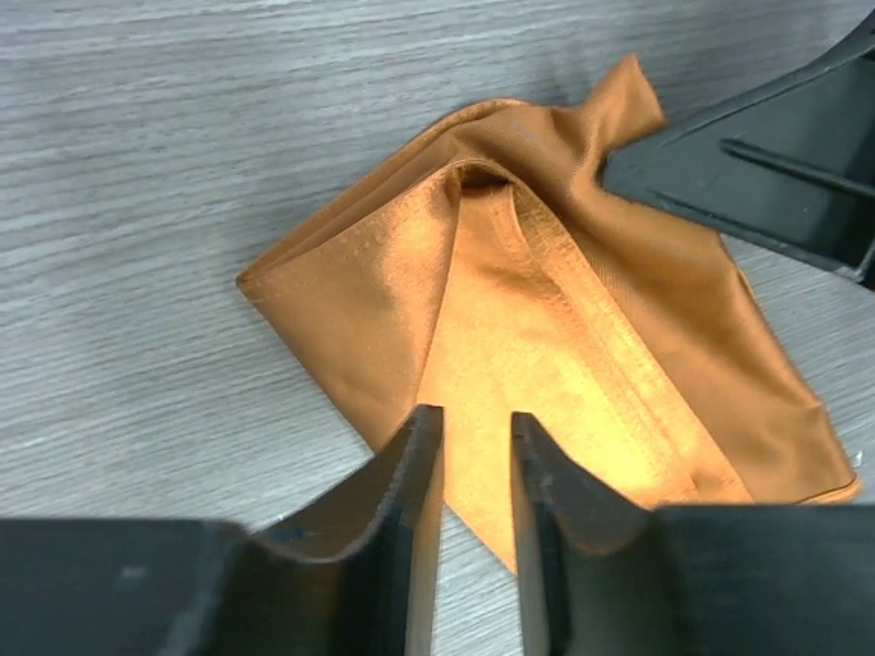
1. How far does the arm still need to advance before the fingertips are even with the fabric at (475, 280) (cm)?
6.7
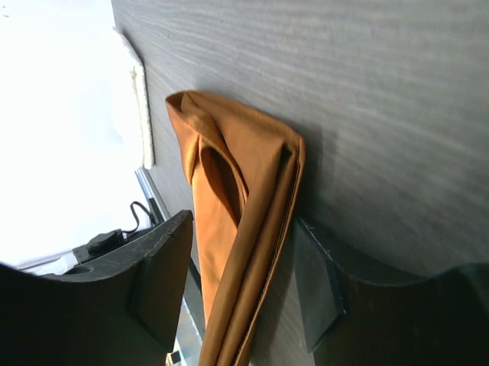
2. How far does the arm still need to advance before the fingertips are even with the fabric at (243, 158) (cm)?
2.4
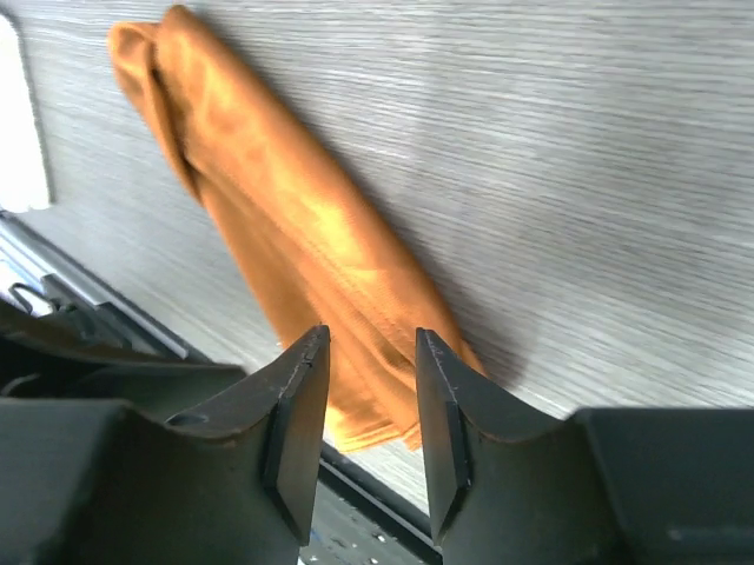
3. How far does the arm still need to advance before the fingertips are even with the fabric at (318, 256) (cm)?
6.7
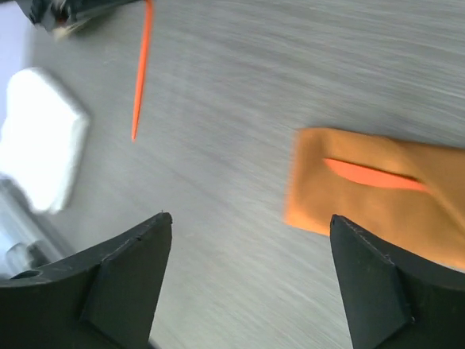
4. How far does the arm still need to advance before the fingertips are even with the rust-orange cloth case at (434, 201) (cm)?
4.6
